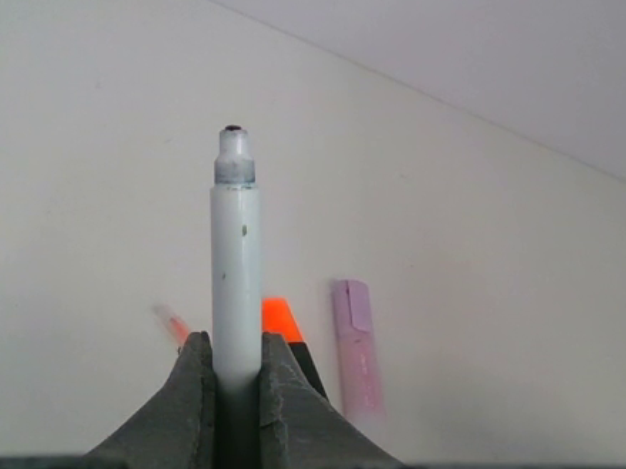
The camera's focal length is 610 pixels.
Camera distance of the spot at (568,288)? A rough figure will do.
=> 56 centimeters.
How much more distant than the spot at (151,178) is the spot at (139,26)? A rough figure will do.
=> 13 centimeters.
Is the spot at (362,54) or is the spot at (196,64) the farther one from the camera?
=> The spot at (362,54).
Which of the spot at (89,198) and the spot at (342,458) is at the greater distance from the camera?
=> The spot at (89,198).
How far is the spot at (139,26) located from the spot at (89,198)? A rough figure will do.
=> 24 centimeters.
